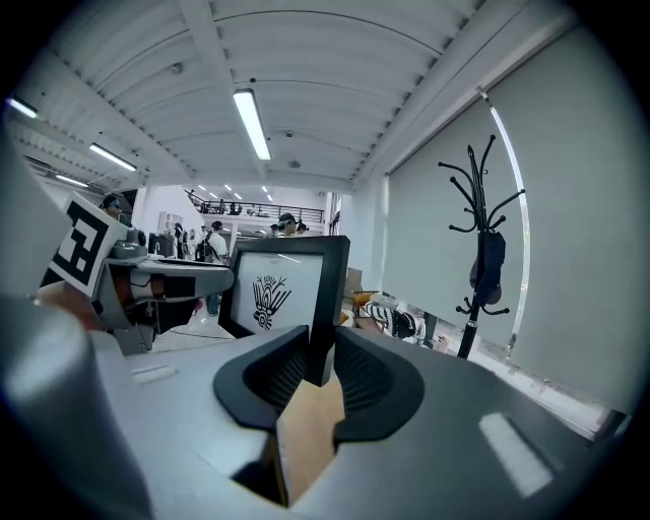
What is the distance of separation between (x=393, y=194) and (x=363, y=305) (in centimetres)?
160.9

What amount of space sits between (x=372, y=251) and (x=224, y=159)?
3.312 metres

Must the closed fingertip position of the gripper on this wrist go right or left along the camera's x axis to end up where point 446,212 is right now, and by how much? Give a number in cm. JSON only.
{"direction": "right", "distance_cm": 109.2}

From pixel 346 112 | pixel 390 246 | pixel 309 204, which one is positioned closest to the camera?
pixel 346 112

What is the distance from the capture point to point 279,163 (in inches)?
105.78

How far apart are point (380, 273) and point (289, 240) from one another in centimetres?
229.1

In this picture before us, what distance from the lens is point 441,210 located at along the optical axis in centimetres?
119.5

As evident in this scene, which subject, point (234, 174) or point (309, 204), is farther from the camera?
point (309, 204)

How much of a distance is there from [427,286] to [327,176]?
288.0cm

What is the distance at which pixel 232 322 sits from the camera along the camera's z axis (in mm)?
151

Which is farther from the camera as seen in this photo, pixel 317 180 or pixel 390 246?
pixel 317 180

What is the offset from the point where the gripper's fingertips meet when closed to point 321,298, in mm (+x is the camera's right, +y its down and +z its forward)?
(5, -22, 2)

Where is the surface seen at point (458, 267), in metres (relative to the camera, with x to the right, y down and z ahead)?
(1.064, 0.103, 0.993)

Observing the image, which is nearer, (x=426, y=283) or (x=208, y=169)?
(x=426, y=283)

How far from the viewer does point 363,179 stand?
2.733m

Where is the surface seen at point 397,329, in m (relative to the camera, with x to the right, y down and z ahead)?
(0.629, 0.648, 1.178)

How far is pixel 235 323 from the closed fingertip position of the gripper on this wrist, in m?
0.104

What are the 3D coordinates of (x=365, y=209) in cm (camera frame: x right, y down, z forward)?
(71.2, -79.6, 260.5)

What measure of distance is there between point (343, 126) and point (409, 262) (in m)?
1.948

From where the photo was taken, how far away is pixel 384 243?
2.231 metres

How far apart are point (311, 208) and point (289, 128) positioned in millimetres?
4616

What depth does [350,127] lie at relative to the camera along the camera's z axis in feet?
5.563

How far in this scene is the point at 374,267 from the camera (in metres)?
2.226

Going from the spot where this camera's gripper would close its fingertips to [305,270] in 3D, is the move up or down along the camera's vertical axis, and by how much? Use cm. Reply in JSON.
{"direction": "up", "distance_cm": 4.1}

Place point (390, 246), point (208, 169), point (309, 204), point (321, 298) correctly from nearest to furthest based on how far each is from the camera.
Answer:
1. point (321, 298)
2. point (390, 246)
3. point (208, 169)
4. point (309, 204)

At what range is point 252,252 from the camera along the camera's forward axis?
0.515 feet

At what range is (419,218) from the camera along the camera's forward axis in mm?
1502
